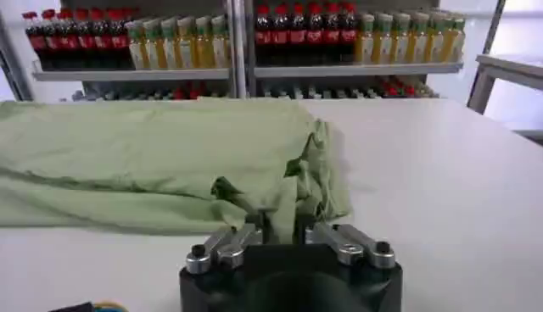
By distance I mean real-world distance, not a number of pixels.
How far do you reckon the spot at 297,34 is from the spot at 282,53?

Approx. 10.1 centimetres.

Depth of the spot at 297,34 from the viewer?

Approx. 117.0 centimetres.

Is the spot at 449,222 less than 40 centimetres from the camera? Write 1 for yes and 0 for no.

1

Estimate how far from the lens the spot at 74,45 is.

Approx. 119.3 centimetres.

Compute the depth of the spot at 52,75 in camera coordinates.

Approx. 122.7 centimetres.

Which one's nearer, the spot at 113,154 or the spot at 282,53?

The spot at 113,154.

What is the direct line distance between the spot at 140,88 and the spot at 52,75?

Approx. 37.2 centimetres.

Along the viewing direction, how far away is the spot at 140,88?

Approx. 148.2 centimetres.

